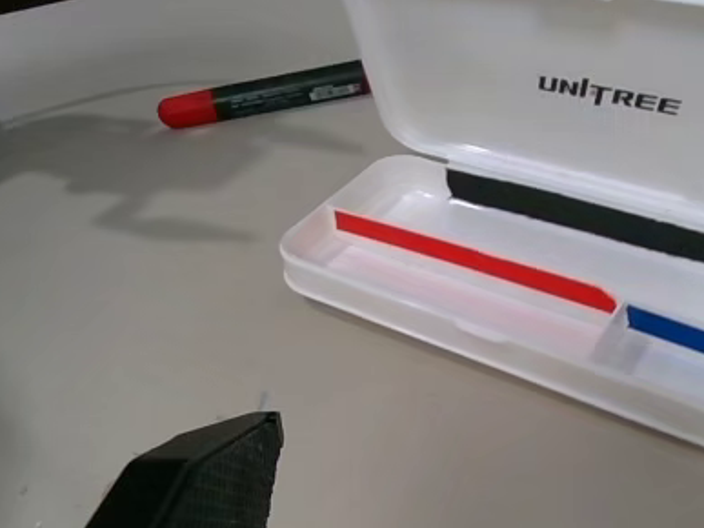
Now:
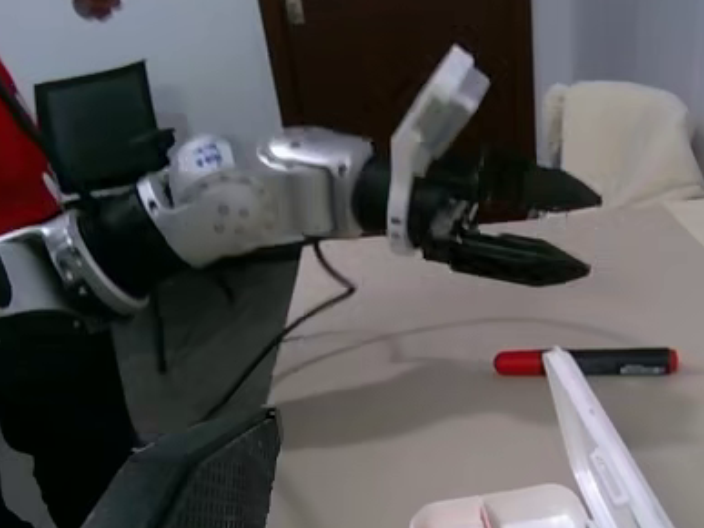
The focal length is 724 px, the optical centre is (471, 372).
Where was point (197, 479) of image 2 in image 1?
on the gripper
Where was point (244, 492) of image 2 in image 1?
on the gripper
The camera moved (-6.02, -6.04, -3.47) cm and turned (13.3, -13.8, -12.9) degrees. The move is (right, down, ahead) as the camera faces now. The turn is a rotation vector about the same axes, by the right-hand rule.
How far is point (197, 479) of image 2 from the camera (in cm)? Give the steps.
In image 1: it moves with the camera, so can't triangulate
Depth by eye ≈ 7.2 cm
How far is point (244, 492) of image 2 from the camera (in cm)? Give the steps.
In image 1: it moves with the camera, so can't triangulate
Depth by eye ≈ 8.7 cm
